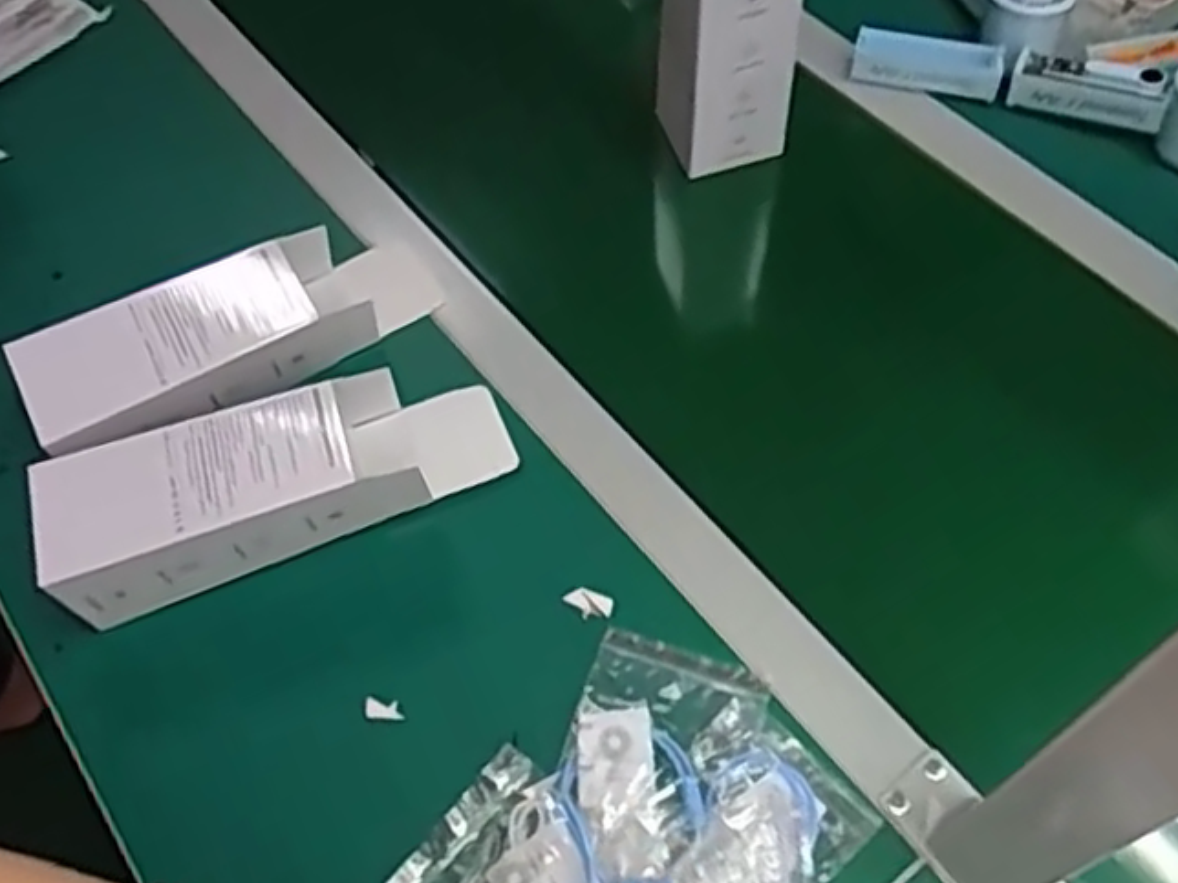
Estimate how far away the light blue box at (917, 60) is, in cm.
77.7
